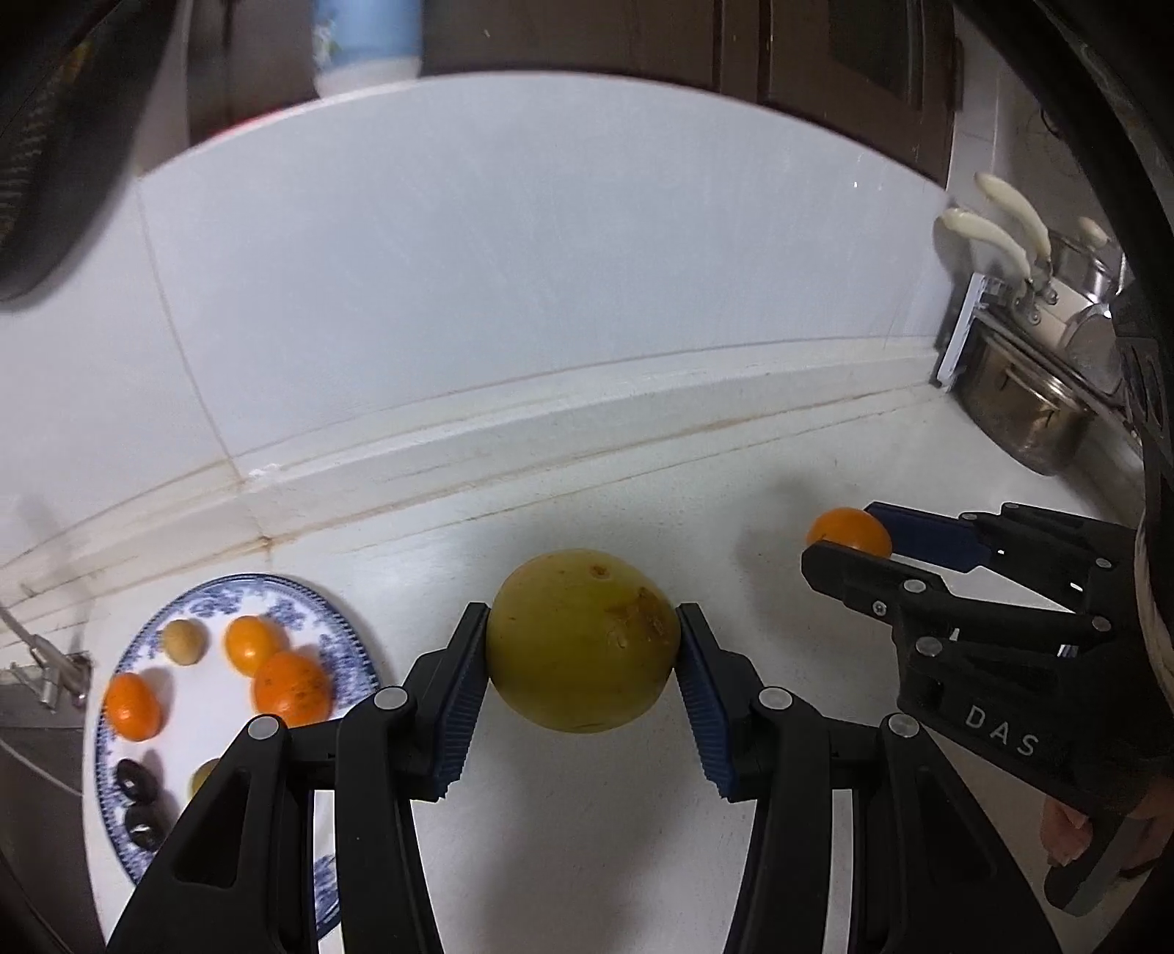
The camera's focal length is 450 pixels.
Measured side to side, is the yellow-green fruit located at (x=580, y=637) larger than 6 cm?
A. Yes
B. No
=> B.
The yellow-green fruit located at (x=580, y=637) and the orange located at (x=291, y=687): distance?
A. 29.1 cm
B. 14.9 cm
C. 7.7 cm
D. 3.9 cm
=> B.
